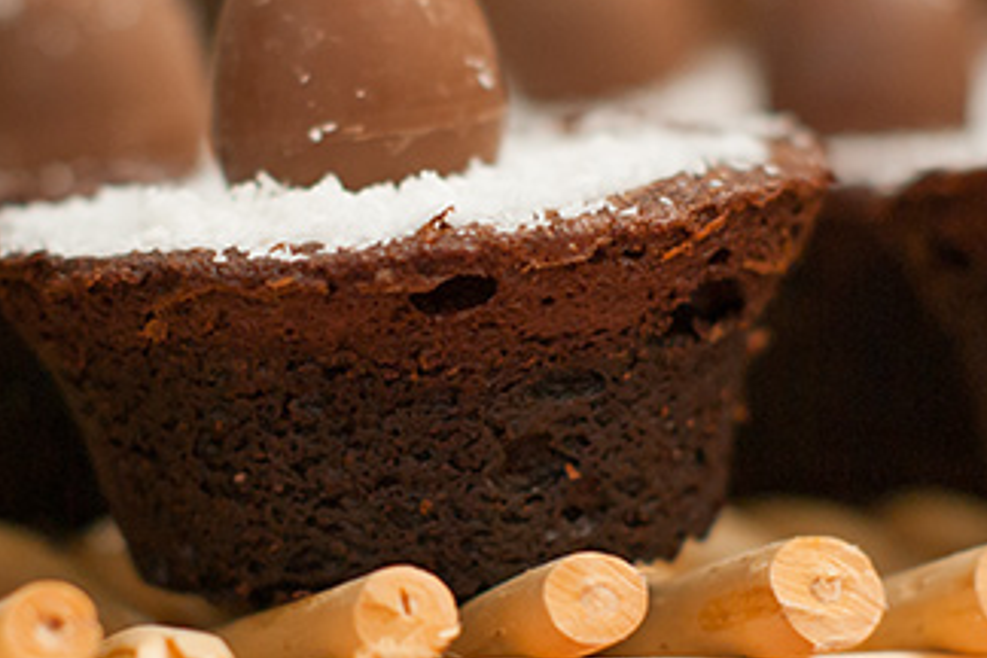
Need depth of the chocolate cake at (403, 293) from the camera.
27.4 cm

Is the chocolate egg at (351, 47) more remote from the camera than the spot at (150, 120)? True or false?
false

Distance of the spot at (233, 424) from camera < 60 cm? True or false?
true

